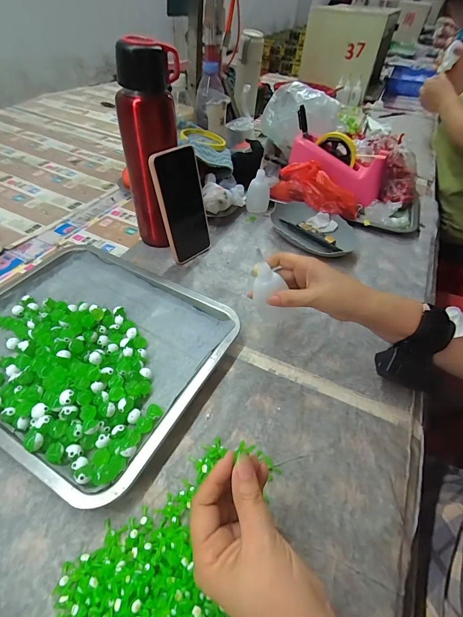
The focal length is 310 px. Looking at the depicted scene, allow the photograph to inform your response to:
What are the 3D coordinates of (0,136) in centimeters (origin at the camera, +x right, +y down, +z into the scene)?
(-59.2, -44.0, 80.1)

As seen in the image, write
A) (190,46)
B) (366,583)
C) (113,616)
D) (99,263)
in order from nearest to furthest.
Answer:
(113,616) < (366,583) < (99,263) < (190,46)

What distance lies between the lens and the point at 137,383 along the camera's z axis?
33.3 centimetres

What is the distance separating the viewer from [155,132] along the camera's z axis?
42.0cm

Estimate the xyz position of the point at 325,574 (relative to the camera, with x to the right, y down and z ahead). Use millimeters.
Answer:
(76, 214, 252)

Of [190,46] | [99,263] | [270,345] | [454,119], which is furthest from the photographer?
[454,119]

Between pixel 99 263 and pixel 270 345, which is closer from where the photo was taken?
pixel 270 345

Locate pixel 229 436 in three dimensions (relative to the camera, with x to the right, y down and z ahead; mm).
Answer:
(-2, 132, 324)

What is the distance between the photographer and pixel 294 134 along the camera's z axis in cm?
66.4

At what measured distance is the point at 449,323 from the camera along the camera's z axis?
1.120 ft

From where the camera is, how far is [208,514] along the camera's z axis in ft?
0.687

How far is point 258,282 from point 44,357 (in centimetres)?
25.2

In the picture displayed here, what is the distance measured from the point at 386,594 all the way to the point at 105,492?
24.0 cm

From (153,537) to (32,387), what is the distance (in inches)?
7.29

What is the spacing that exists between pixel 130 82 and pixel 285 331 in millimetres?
363

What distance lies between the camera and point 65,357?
337mm

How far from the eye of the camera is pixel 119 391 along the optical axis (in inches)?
12.72

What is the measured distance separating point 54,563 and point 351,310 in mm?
351

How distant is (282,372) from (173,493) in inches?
6.85

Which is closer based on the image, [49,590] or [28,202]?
[49,590]

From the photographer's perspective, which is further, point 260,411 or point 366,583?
point 260,411

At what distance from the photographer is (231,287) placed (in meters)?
0.478

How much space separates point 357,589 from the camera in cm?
24.6
